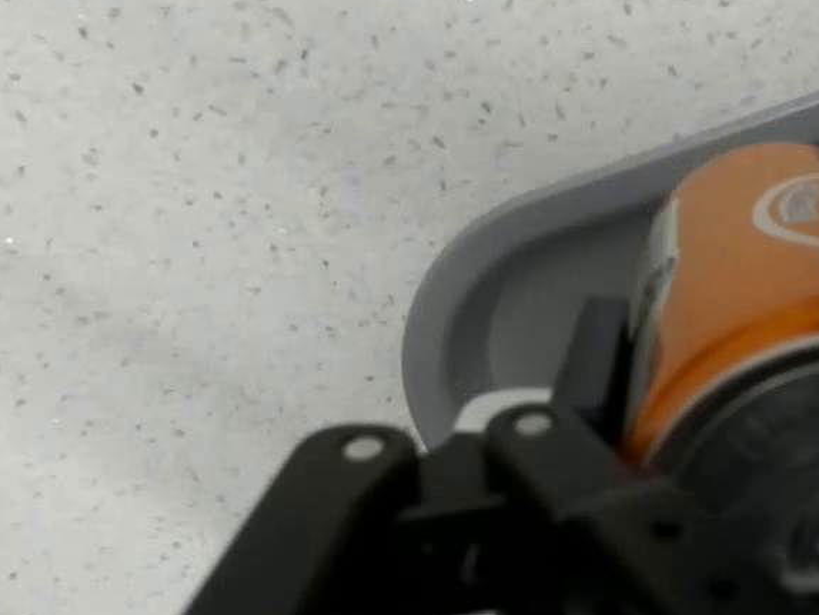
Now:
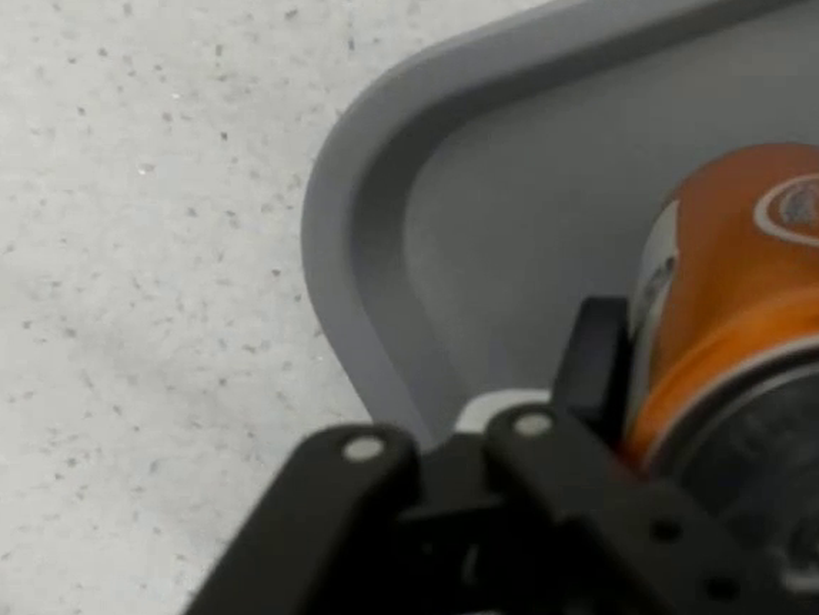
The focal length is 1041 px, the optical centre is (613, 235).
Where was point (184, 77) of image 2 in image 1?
[292, 215]
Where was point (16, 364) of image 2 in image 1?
[129, 462]
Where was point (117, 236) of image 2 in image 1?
[226, 350]
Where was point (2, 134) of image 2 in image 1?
[123, 266]
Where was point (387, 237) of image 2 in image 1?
[475, 350]
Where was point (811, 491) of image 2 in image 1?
moved
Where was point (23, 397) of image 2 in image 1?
[135, 490]
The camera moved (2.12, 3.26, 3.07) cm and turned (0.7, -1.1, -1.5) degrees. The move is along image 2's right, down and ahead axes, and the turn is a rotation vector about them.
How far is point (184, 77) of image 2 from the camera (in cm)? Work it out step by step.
Same point in image 1: (292, 215)
Lens distortion: small
Corrected for the turn = (292, 215) rotated by (-0.7, 1.1, 1.5) degrees = (314, 220)
Disparity in y = 220 - 77 = 143 px
Pixels from centre = 220 - 235 = -15 px
Depth = (focal length * move down - pixels from centre * move ahead) / disparity = (1041 * 3.26 - (-15) * 3.07) / 143 = (3393.66 - (-46.05)) / 143 = 3439.71 / 143 = 24.1 cm
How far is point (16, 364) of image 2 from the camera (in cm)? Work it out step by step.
Same point in image 1: (129, 462)
Lens distortion: small
Corrected for the turn = (129, 462) rotated by (-0.7, 1.1, 1.5) degrees = (146, 461)
Disparity in x = 146 - 16 = 130 px
Pixels from centre = 146 - 613 = -467 px
Depth = (focal length * move right - pixels from centre * move ahead) / disparity = (1041 * 2.12 - (-467) * 3.07) / 130 = (2206.92 - (-1433.69)) / 130 = 3640.61 / 130 = 28.0 cm
